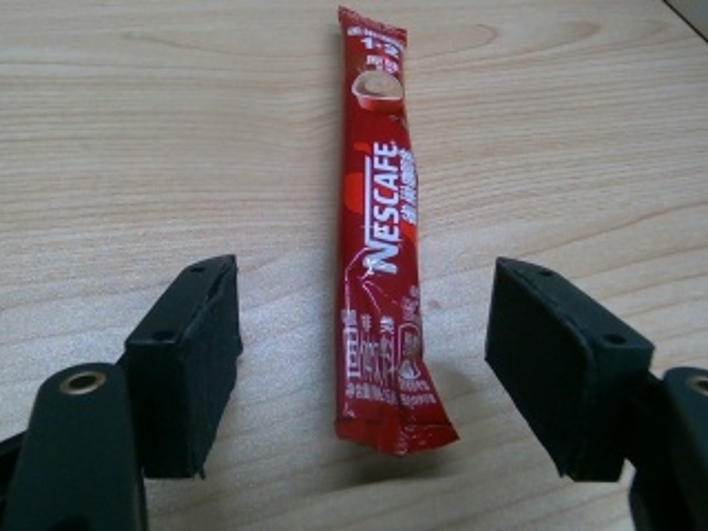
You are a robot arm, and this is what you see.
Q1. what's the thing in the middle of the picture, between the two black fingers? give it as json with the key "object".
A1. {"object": "red nescafe stick packet"}

Q2. how far the red Nescafe stick sachet seen at <379, 233> from the point at <80, 113>
[cm] Tell me briefly.
A2. approx 9.6cm

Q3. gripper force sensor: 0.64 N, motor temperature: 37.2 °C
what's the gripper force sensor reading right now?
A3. the gripper force sensor reads 0.64 N.

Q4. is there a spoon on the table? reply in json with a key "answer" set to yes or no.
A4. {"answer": "no"}

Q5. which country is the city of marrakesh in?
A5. morocco

Q6. Estimate how far from the lens the point at <136, 310> is. [cm] Tell me briefly.
A6. 10.7cm or so.

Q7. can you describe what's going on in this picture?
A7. a red nescafe stick packet is lying on a light wood-grain surface. two black gripper fingers reach in from the lower left and lower right, with the packet in the space between them.

Q8. I wonder if the point at <421, 217> is further away from the camera than the red Nescafe stick sachet seen at <379, 233>. True or false?
A8. true

